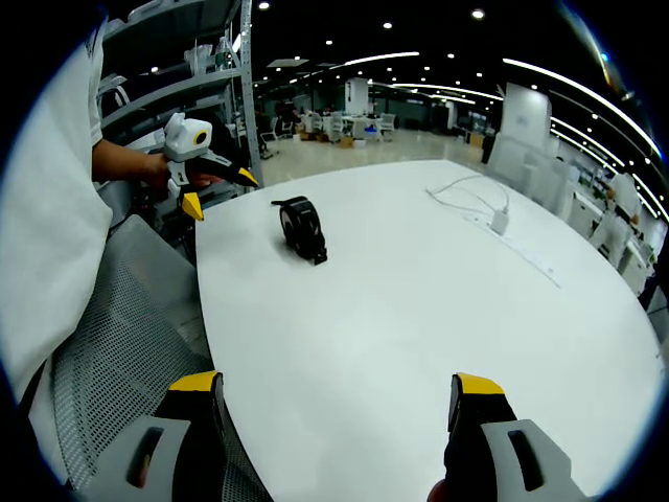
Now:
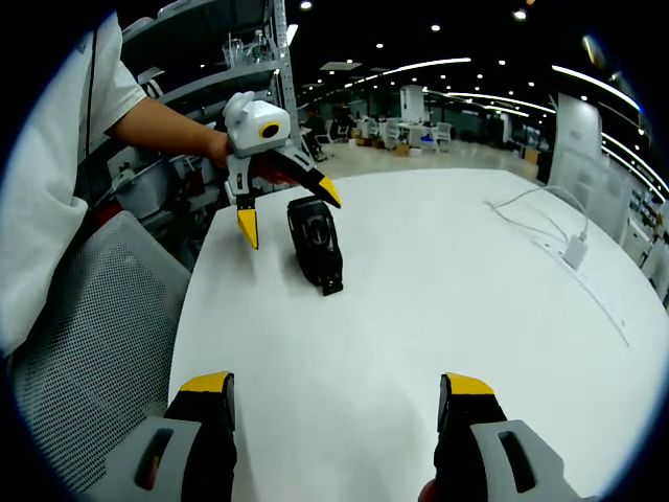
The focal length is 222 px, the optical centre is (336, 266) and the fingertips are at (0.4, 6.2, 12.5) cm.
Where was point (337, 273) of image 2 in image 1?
[322, 248]
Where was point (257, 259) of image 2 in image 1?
[253, 247]
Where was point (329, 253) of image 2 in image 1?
[316, 236]
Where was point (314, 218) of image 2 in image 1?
[305, 211]
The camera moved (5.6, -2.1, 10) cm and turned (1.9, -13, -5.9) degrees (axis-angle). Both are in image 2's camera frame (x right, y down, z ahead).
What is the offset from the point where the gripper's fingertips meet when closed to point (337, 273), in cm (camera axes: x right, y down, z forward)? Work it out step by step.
Match in image 1: (322, 248)
Lens distortion: small
Without the rotation = (322, 248) rotated by (-1.9, 13, 5.9) degrees = (374, 256)
Disparity in x = 374 - 337 = 37 px
Pixels from centre = 374 - 336 = 38 px
Depth = (focal length * move right - pixels from centre * move ahead) / disparity = (222 * 5.6 - 38 * 10) / 37 = (1243.2 - 380) / 37 = 863.2 / 37 = 23.3 cm
Right of the camera = (x - centre x) * depth / focal length = (337 - 336) * 23.3 / 222 = 0.1 cm
Down from the camera = (y - centre y) * depth / focal length = (273 - 266) * 23.3 / 222 = 0.7 cm
From the fingertips = (right, down, depth) - fingertips = (0.1, 0.7, 23.3) - (0.4, 6.2, 12.5) = (-0.3, -5.5, 10.8) cm
If I closed now, would that point be between the fingertips? no
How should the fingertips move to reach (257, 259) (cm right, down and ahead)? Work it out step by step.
Match in image 1: (253, 247)
Lens distortion: small
Without the rotation = (253, 247) rotated by (-1.9, 13, 5.9) degrees = (309, 250)
Disparity in x = 309 - 257 = 52 px
Pixels from centre = 309 - 336 = -27 px
Depth = (focal length * move right - pixels from centre * move ahead) / disparity = (222 * 5.6 - (-27) * 10) / 52 = (1243.2 - (-270)) / 52 = 1513.2 / 52 = 29.1 cm
Right of the camera ~ -10.9 cm
Down from the camera ~ -0.9 cm
From the fingertips = (right, down, depth) - fingertips = (-10.9, -0.9, 29.1) - (0.4, 6.2, 12.5) = (-11.3, -7.1, 16.6) cm
If I closed now, would that point be between the fingertips? no
